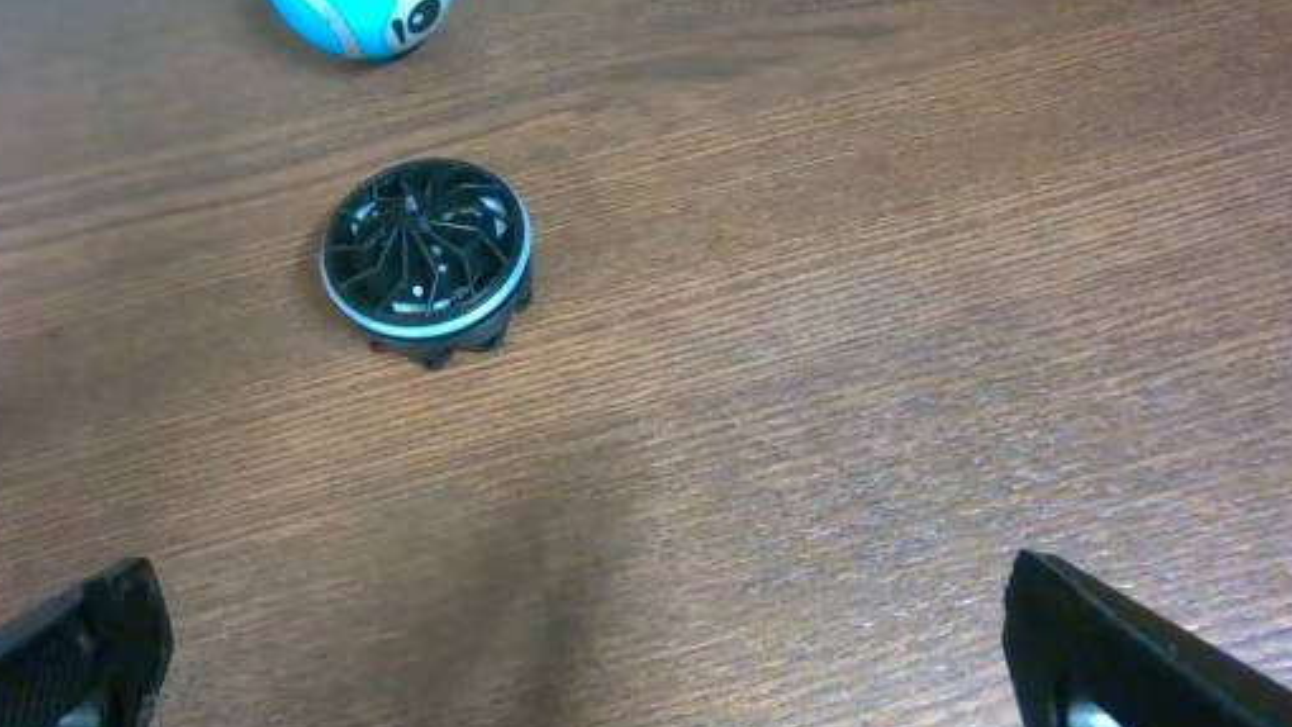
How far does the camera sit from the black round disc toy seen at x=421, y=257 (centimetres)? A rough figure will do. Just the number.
20

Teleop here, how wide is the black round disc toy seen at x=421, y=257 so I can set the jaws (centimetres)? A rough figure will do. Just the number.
5

